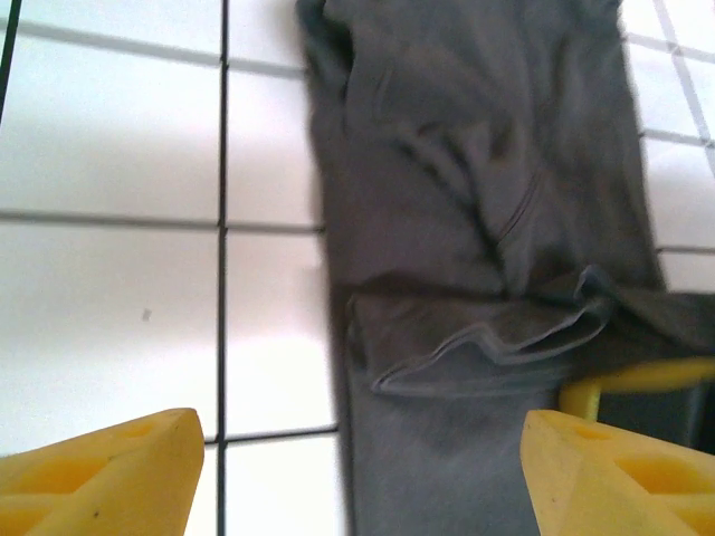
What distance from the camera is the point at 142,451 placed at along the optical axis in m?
0.072

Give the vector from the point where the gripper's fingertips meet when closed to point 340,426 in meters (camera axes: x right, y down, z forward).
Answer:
(-0.009, 0.038, 0.112)

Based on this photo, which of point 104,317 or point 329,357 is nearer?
point 104,317

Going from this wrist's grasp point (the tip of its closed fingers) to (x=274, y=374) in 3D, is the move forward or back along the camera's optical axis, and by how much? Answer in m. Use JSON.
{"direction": "forward", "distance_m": 0.111}

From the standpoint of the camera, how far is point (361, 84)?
254 mm

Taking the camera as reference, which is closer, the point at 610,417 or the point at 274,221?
the point at 610,417

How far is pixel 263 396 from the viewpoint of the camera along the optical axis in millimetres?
200

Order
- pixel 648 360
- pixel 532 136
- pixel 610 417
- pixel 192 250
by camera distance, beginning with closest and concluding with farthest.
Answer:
1. pixel 610 417
2. pixel 192 250
3. pixel 648 360
4. pixel 532 136

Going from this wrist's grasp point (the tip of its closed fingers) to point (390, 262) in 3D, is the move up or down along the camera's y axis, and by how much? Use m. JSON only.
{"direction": "up", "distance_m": 0.038}

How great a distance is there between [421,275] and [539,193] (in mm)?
98

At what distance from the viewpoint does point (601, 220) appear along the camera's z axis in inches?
11.79

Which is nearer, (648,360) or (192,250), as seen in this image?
(192,250)

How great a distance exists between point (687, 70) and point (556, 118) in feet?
0.621

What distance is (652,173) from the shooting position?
0.338m

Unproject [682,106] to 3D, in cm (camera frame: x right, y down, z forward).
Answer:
(28.2, -14.2, 37.8)

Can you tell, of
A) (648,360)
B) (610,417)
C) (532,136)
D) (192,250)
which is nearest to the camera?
(610,417)

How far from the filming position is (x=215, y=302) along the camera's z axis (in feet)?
0.677

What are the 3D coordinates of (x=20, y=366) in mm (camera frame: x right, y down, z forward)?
(-133, 38, 174)

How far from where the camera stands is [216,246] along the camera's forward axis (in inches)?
8.44

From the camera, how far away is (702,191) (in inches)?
13.84

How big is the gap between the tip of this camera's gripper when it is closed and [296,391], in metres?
0.118

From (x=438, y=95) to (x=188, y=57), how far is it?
0.150 m

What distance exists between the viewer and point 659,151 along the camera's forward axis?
350mm

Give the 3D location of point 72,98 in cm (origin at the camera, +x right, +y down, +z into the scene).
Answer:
(-13.8, -8.4, 21.3)

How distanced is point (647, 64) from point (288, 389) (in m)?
0.409

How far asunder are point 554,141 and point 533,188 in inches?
2.52

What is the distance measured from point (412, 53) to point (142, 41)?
0.158m
